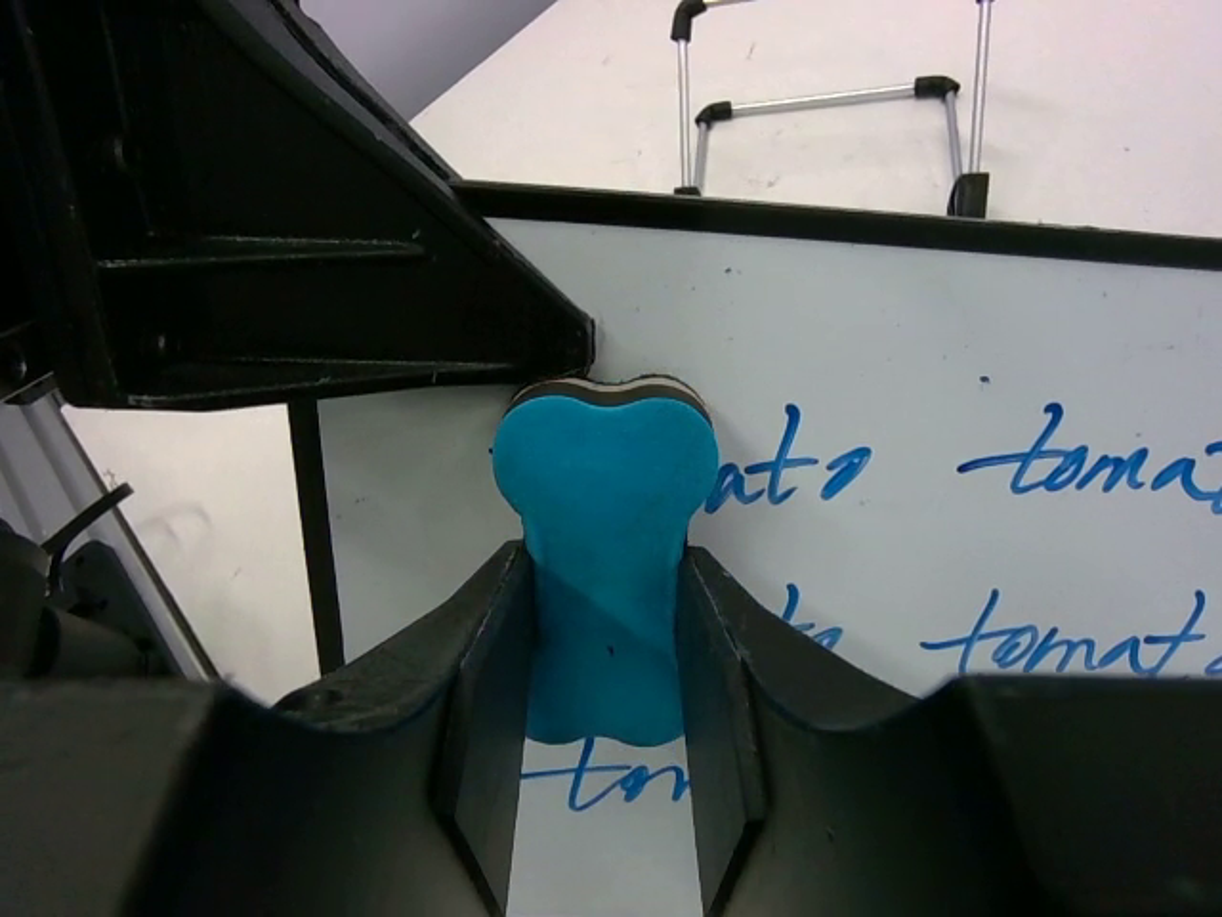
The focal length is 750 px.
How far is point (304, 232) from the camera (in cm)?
12.1
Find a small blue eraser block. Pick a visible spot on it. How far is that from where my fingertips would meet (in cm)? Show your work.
Where the fingertips would meet: pixel (592, 550), depth ≈ 14.9 cm
Small blue eraser block: pixel (604, 469), depth ≈ 12.5 cm
Ahead = object depth - fingertip depth = 12.5 - 14.9 = -2.4 cm
Right of the fingertips ≈ 0.2 cm
Down from the fingertips ≈ -1.7 cm
Total distance = √(ahead² + right² + down²) = √((-2.4)² + 0.2² + (-1.7)²) = 2.9 cm
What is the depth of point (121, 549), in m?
0.434
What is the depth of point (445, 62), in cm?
62.2
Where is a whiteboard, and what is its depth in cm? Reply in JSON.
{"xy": [1003, 505], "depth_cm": 17.2}
